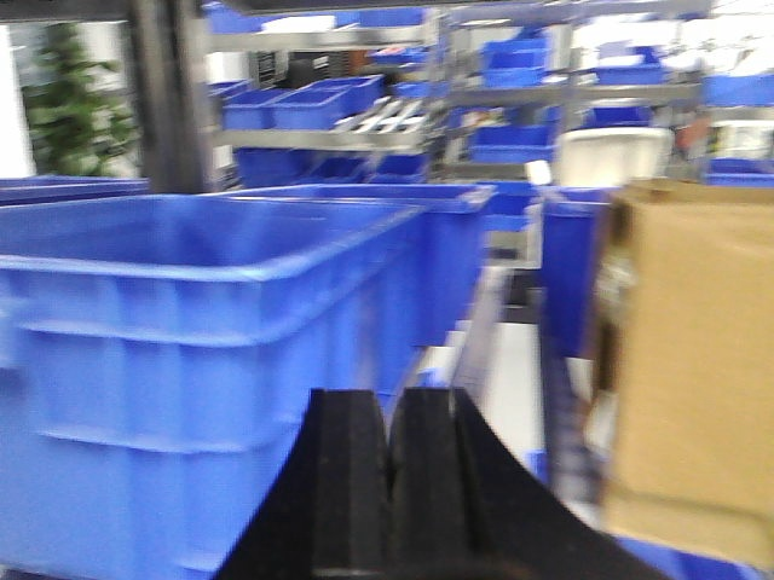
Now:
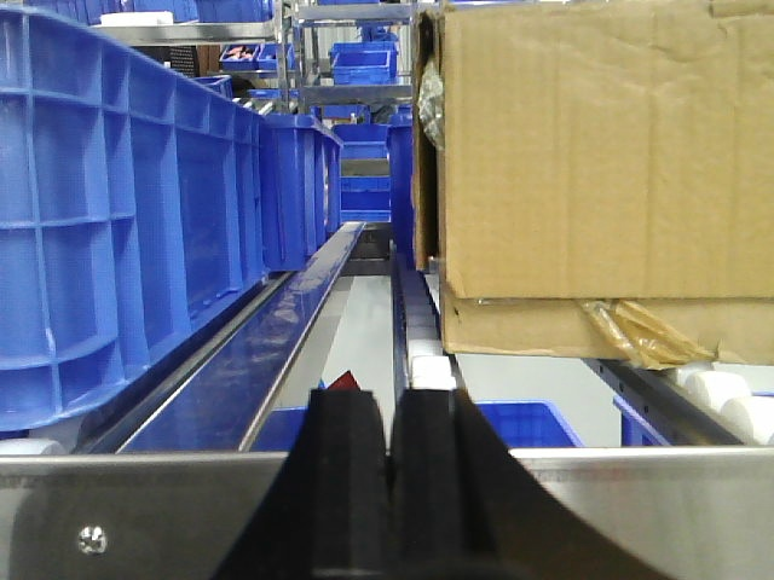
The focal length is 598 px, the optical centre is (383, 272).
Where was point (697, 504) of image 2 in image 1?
out of view
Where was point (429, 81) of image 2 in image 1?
[620, 270]
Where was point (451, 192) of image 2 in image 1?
[632, 386]
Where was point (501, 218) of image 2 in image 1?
[685, 420]
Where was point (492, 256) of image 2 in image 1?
[671, 456]
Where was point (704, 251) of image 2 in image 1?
out of view
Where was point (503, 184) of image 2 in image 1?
[691, 387]
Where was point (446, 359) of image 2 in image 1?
hidden
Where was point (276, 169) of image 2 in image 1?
[433, 251]
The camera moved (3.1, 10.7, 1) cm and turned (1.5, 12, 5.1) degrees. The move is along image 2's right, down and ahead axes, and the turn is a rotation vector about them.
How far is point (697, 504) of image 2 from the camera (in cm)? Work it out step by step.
In image 1: out of view, so can't triangulate
Depth ≈ 20.4 cm
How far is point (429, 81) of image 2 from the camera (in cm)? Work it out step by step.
In image 1: (620, 270)
Lens distortion: small
Without the rotation = (620, 270) rotated by (-1.5, -12, -5.1) degrees = (484, 271)
Shift in y = 271 - 81 = 190 px
Pixels from centre = 271 - 272 = -1 px
Depth = (focal length * move down - pixels from centre * move ahead) / shift = (598 * 10.7 - (-1) * 1) / 190 = (6398.6 - (-1)) / 190 = 6399.6 / 190 = 33.7 cm
